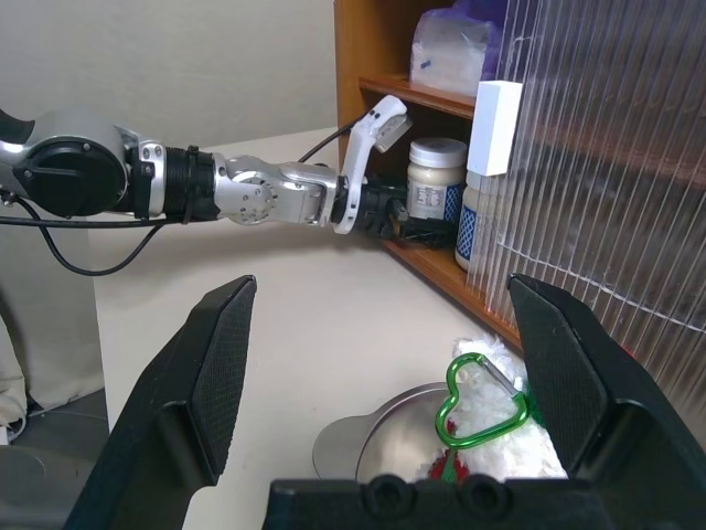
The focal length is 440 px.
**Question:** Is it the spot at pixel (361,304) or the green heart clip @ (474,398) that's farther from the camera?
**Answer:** The spot at pixel (361,304)

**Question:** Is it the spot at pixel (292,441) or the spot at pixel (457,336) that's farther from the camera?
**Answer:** The spot at pixel (457,336)

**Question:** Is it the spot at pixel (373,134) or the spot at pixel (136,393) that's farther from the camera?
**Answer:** The spot at pixel (373,134)

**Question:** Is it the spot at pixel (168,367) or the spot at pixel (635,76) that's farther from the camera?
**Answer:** The spot at pixel (635,76)

